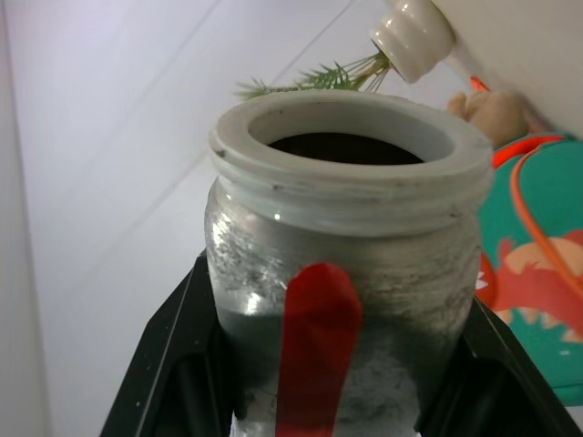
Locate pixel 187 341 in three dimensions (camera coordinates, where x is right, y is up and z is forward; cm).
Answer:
(-1.7, -2.0, 6.0)

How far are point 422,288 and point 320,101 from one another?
0.039 m

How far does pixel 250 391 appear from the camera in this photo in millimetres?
66

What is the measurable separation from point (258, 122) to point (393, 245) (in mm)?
32

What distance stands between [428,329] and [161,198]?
0.758 meters

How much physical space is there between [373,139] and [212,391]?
5.5cm

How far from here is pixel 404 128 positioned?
69 millimetres

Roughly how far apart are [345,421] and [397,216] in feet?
0.125

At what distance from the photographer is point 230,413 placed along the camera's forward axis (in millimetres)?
70

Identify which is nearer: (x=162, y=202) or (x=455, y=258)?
(x=455, y=258)

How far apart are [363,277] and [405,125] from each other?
0.105ft

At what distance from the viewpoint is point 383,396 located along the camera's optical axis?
6.1cm

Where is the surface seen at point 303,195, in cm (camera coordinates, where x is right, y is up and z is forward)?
(0.2, 0.4, 5.3)

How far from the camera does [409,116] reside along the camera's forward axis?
6.8 cm

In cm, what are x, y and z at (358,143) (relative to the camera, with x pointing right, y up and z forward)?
(1.3, 1.5, 7.3)

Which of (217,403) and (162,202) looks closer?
(217,403)

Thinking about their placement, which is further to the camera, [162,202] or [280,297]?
[162,202]

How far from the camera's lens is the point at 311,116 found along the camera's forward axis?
70 mm

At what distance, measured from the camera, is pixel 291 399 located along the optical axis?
62 millimetres

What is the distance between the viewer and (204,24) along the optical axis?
2.537 feet

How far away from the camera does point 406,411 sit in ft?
0.213
